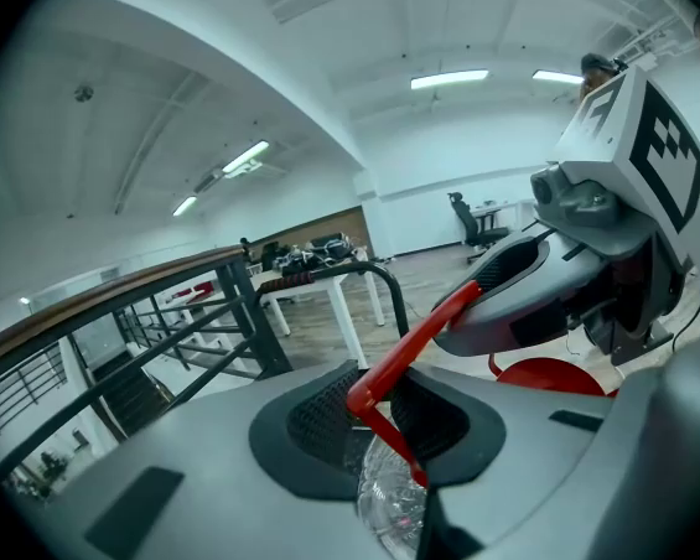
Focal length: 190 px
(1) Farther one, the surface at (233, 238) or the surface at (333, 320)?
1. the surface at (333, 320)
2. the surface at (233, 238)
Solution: 2. the surface at (233, 238)
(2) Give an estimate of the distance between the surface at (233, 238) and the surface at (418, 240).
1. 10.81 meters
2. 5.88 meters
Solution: 2. 5.88 meters
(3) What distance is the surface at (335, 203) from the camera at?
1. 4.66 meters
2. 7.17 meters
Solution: 1. 4.66 meters
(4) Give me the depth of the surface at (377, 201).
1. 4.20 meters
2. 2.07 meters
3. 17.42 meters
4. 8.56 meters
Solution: 1. 4.20 meters
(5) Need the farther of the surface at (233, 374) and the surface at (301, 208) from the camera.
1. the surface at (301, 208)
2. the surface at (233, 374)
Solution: 1. the surface at (301, 208)
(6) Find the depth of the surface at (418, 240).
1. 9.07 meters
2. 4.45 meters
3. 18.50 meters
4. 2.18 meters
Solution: 2. 4.45 meters
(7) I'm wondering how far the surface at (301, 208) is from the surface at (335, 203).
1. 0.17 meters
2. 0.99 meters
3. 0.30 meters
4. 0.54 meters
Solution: 2. 0.99 meters
